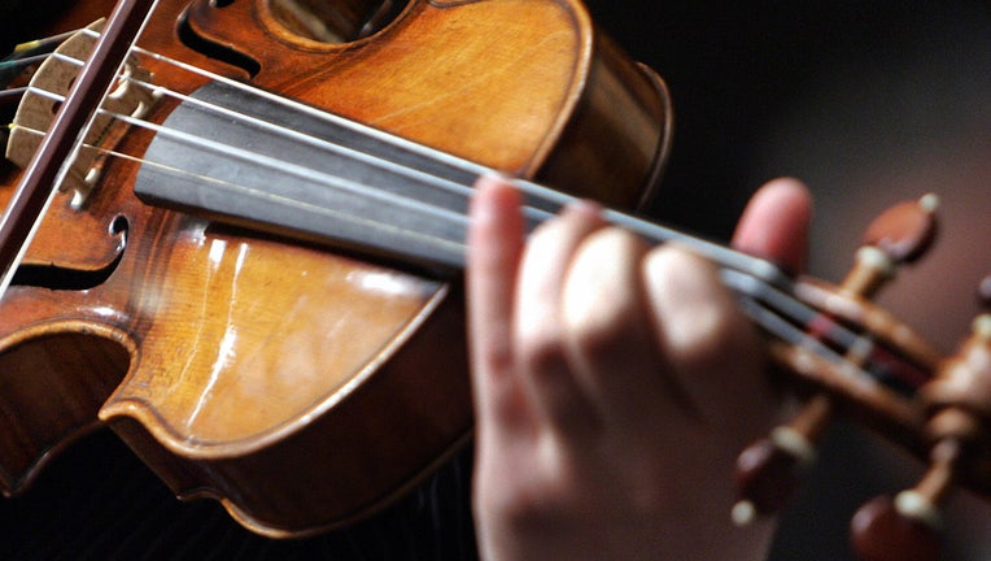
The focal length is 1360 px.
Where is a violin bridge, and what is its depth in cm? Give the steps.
Position in the image: (101, 122)
Endpoints: (59, 187), (103, 21)
Size in the image = √((103 − 59)² + (187 − 21)²) = 172 px
Actual size ≈ 4.1 cm
Distance from the camera = focal length × actual size ÷ size in the image = 1360 × 4.1 ÷ 172 = 32.4 cm
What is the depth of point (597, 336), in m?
0.186
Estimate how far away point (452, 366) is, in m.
0.239
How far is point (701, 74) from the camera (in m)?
0.391
